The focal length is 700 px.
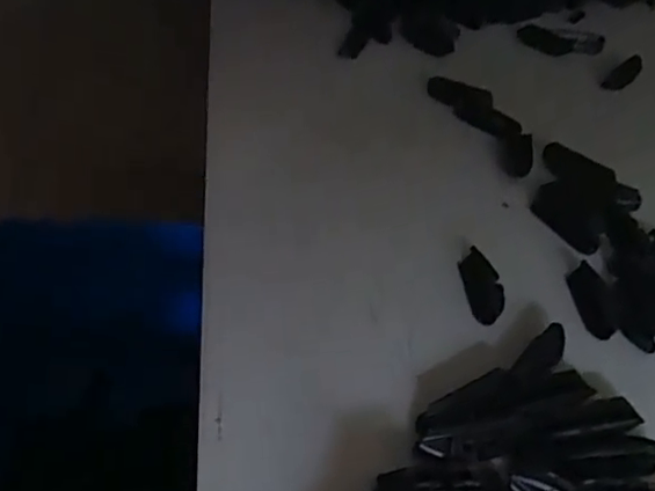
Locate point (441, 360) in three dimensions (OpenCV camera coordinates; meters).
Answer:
(0.079, 0.080, 0.489)

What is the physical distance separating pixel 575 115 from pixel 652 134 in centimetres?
7.7

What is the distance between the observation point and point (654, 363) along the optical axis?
1.618ft

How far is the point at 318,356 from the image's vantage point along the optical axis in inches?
18.56

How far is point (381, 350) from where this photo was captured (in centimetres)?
49.2

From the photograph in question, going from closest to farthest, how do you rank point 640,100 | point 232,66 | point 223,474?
point 223,474, point 640,100, point 232,66

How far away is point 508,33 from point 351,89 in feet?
0.766

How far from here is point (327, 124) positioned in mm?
824

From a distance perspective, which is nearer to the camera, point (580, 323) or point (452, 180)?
point (580, 323)

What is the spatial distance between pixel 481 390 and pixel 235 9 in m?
0.718

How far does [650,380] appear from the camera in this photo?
1.588 ft

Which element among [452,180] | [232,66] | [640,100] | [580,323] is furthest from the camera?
[232,66]

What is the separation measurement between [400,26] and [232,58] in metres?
0.257

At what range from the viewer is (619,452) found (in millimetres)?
426

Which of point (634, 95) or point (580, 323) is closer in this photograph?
point (580, 323)

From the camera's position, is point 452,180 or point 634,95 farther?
point 634,95

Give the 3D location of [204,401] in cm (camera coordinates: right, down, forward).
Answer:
(-7.7, 9.8, 43.9)

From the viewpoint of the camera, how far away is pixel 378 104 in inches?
31.32

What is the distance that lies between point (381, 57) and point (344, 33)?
0.190 ft

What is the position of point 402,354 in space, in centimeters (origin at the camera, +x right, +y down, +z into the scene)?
(5.2, 7.6, 48.9)

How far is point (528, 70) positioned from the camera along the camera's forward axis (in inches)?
32.67

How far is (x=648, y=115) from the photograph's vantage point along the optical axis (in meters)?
0.741

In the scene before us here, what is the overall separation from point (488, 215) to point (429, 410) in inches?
8.85
